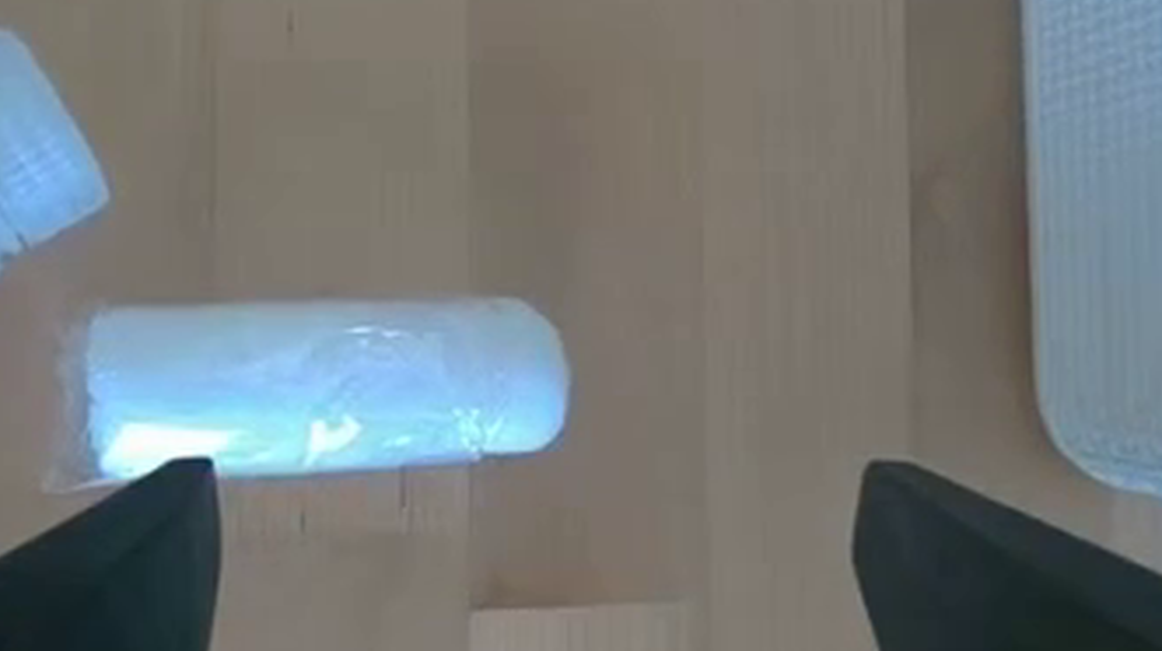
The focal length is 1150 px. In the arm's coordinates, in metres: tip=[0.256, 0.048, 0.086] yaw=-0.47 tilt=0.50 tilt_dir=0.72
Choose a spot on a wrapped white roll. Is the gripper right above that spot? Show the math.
Wrapped white roll: at (320, 383)
Where the gripper would land: (373, 516)
Offset right in the picture ≈ -0.011 m
Offset up in the picture ≈ 0.022 m
Picture right, in the arm's axes = (cos(yaw), sin(yaw)) = (cos(-0.47), sin(-0.47)) = (0.892, -0.453)
Picture up, in the arm's axes = (-sin(yaw), cos(yaw)) = (0.453, 0.892)
Move = offset right · picture right + offset up · picture up = -0.011 · (0.892, -0.453) + 0.022 · (0.453, 0.892) = (0.000, 0.025) m
Goal = tip + move = (0.256, 0.048) + (0.000, 0.025) = (0.256, 0.073) m
Length of the move = √(0.000² + 0.025²) = 0.025 m
Lined up (within 0.02 m)? 0.025 ≥ 0.02, so no
